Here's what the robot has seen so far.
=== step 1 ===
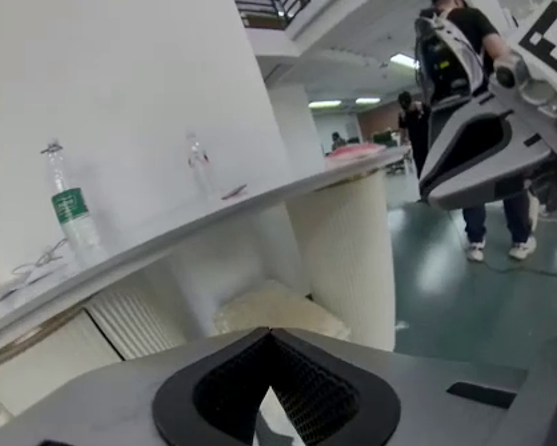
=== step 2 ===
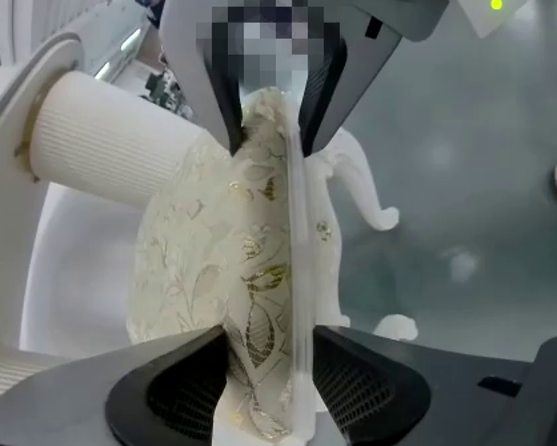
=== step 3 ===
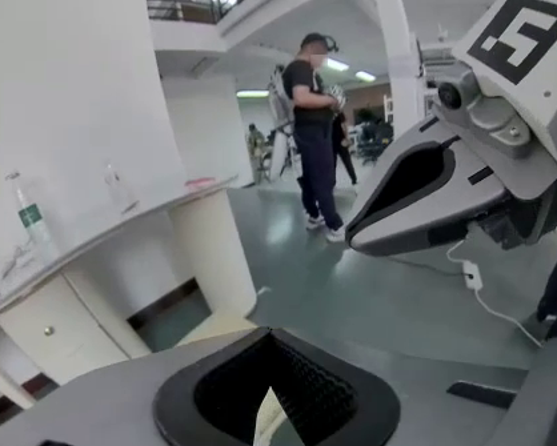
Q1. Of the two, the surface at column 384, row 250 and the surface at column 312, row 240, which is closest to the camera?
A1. the surface at column 384, row 250

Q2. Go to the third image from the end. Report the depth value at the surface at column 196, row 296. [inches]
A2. about 29.6 inches

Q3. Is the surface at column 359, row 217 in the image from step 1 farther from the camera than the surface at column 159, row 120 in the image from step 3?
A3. no

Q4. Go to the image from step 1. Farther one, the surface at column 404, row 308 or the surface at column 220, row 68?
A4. the surface at column 404, row 308

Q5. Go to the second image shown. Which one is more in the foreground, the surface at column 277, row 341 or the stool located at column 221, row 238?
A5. the surface at column 277, row 341

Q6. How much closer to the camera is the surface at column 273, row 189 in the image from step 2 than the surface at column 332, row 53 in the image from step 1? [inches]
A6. 107.3 inches

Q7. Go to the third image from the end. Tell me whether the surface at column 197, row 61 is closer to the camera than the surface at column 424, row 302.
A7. yes

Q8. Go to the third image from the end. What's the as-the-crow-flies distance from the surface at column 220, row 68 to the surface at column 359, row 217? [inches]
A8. about 31.8 inches

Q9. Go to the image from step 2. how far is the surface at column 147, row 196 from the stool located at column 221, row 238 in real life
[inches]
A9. about 16.4 inches

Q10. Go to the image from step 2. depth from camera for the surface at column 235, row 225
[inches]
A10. about 4.1 inches

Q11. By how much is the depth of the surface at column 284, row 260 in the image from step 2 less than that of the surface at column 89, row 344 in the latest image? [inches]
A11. 13.3 inches

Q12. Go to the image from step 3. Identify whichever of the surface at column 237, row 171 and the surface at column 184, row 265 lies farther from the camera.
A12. the surface at column 237, row 171

